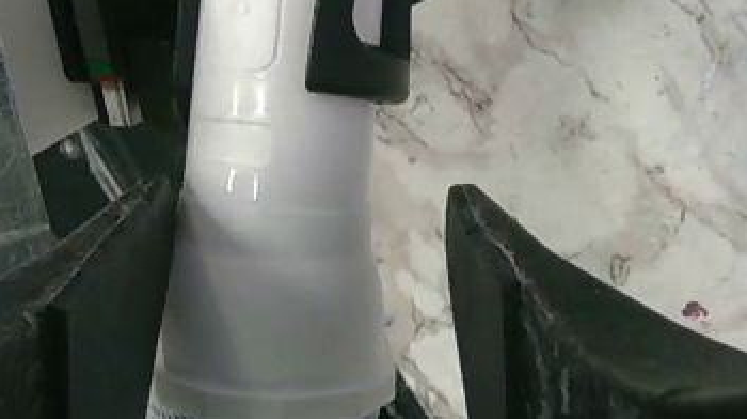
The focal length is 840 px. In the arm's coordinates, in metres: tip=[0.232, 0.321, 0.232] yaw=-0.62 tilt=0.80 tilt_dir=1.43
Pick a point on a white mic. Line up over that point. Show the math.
White mic: at (276, 379)
Spot straight below the gripper: (313, 197)
Error right in the image ≈ 0.009 m (measured parallel to the ground, though from here the point appears left of the landing spot)
Error up in the image ≈ -0.019 m
Image right, in the arm's axes = (cos(yaw), sin(yaw)) = (cos(-0.62), sin(-0.62)) = (0.814, -0.581)
Image up, in the arm's axes = (-sin(yaw), cos(yaw)) = (0.581, 0.814)
Move = error right × image right + error up × image up = 0.009 × (0.814, -0.581) + (-0.019) × (0.581, 0.814) = (-0.004, -0.021) m
New position = tip + move = (0.232, 0.321) + (-0.004, -0.021) = (0.228, 0.300) m
Length of the move = √((-0.004)² + (-0.021)²) = 0.021 m
Already lined up (within 0.02 m)? 0.021 ≥ 0.02, so no
